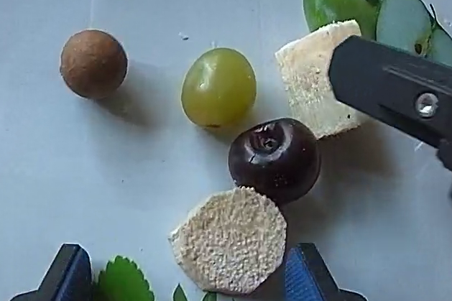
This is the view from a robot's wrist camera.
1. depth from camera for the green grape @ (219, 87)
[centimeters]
13.3 cm
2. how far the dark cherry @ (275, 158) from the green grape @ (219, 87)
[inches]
1.1 in
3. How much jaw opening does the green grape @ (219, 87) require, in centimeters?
2.3 cm
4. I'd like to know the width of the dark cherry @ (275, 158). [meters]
0.027 m
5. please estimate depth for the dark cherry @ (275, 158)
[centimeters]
12.6 cm
